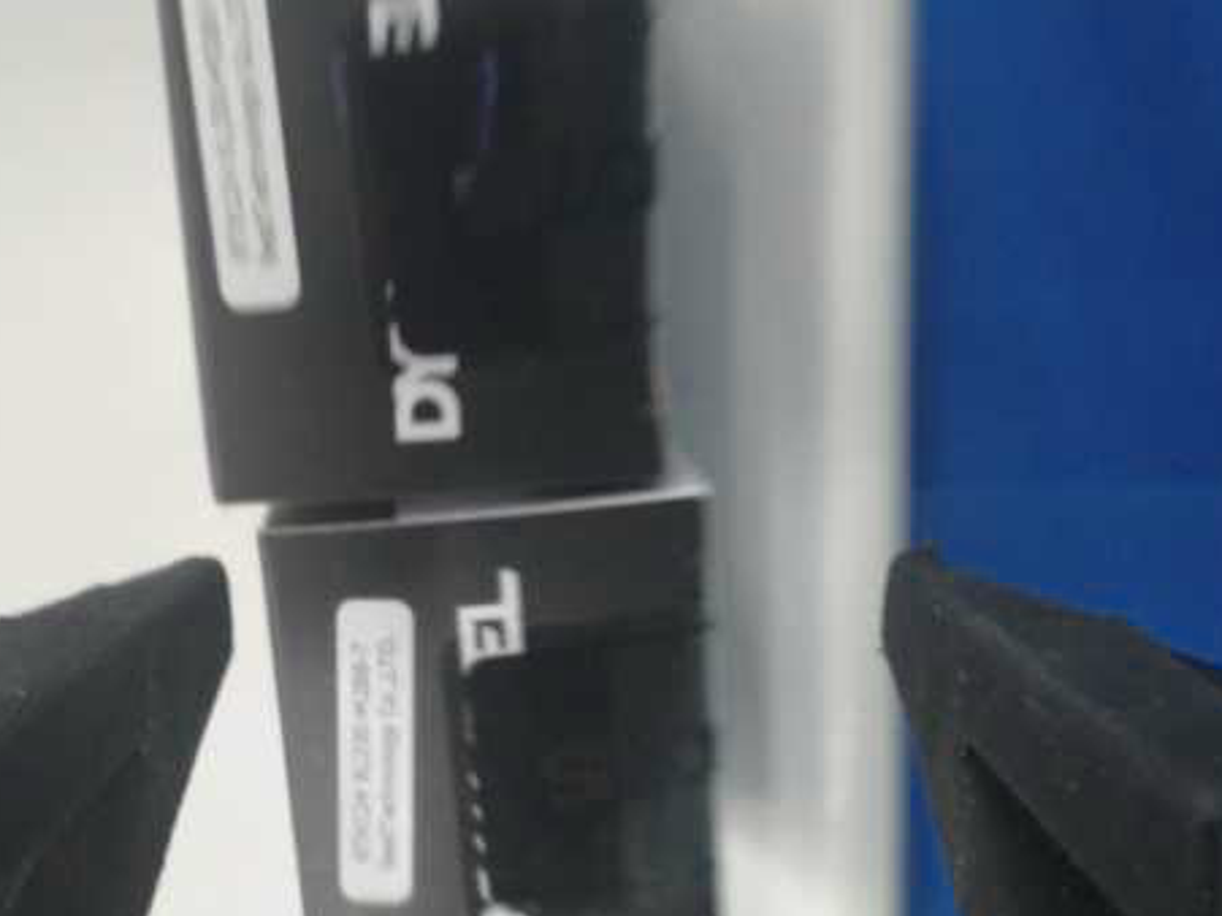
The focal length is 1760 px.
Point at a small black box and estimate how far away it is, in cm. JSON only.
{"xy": [407, 79], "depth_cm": 17.0}
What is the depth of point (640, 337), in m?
0.181
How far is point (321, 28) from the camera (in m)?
0.168
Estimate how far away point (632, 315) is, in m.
0.180
